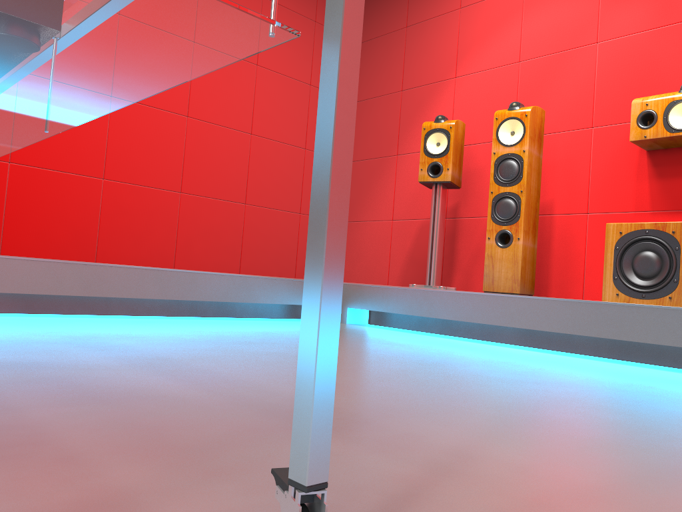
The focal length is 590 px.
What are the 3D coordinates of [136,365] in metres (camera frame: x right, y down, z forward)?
(-0.51, 0.27, 1.48)

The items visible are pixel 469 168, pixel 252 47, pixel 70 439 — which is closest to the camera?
pixel 252 47

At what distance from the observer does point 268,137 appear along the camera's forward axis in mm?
4296

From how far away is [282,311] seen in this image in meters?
3.66

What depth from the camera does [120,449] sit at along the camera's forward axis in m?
0.79

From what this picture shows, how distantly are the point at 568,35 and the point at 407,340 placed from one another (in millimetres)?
2170

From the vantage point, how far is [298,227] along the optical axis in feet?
14.8

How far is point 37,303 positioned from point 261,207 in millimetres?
1855

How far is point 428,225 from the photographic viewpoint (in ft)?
13.9

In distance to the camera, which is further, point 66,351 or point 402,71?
point 402,71

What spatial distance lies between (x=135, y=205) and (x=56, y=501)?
3.23 meters

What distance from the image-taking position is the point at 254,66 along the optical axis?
420 centimetres

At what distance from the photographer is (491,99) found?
393cm

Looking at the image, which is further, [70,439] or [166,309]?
[166,309]

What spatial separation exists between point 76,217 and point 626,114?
3.15 m

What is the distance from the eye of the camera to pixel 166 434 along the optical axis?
0.88 metres

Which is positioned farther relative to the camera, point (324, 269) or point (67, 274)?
point (67, 274)

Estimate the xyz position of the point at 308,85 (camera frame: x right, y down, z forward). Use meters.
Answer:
(-0.25, -1.31, 4.54)

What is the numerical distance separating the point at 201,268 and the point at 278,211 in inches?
29.9

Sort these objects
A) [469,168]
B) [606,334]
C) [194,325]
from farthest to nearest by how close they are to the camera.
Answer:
[469,168]
[194,325]
[606,334]

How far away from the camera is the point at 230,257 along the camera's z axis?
4093 millimetres

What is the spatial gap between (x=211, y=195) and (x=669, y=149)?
2746mm

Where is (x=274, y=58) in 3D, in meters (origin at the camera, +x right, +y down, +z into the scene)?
(-0.49, -1.44, 4.32)
